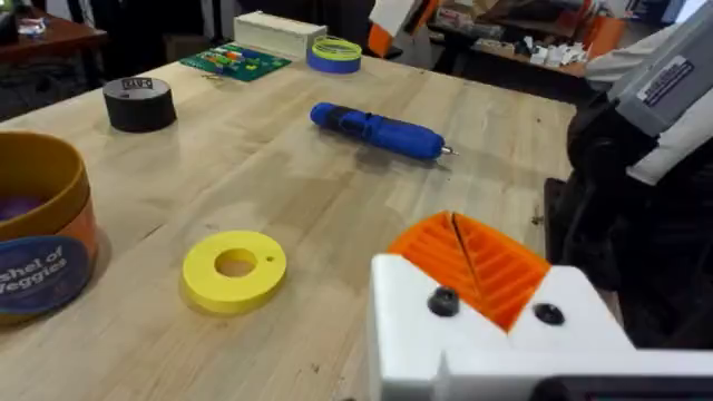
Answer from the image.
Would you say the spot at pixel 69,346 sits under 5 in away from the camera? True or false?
False
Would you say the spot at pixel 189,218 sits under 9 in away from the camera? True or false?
False
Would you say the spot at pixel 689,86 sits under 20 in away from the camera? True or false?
True
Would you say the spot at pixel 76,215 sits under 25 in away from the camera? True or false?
True
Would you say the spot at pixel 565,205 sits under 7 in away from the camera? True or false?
False
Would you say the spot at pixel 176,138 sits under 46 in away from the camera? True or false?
True
